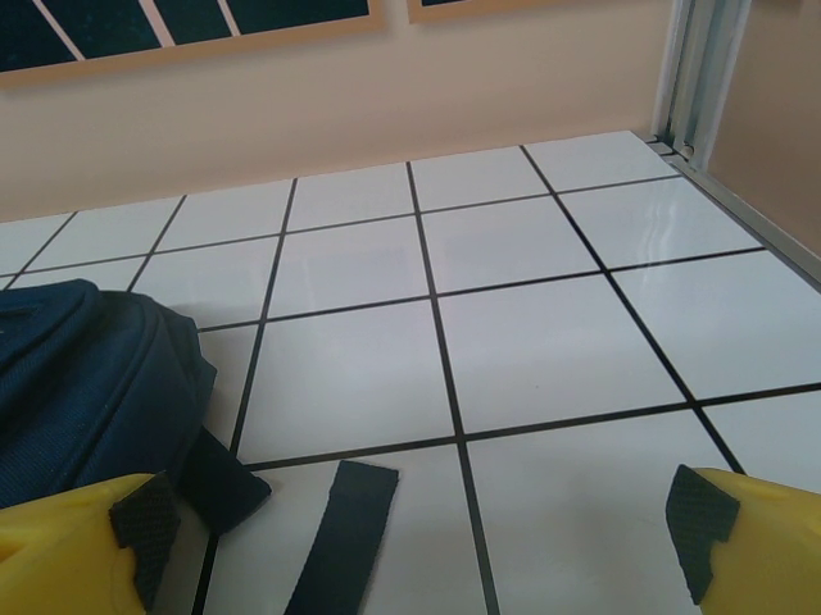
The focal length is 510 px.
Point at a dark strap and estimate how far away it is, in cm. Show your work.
Location: (340, 563)
Endpoints: (317, 534), (377, 554)
Size in the image = √((377 − 317)² + (554 − 534)²) = 63 px
Real size ≈ 2.4 cm
Depth = focal length × real size ÷ size in the image = 510 × 2.4 ÷ 63 = 19.4 cm
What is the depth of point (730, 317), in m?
0.25
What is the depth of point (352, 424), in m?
0.23
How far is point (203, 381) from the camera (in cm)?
21.6
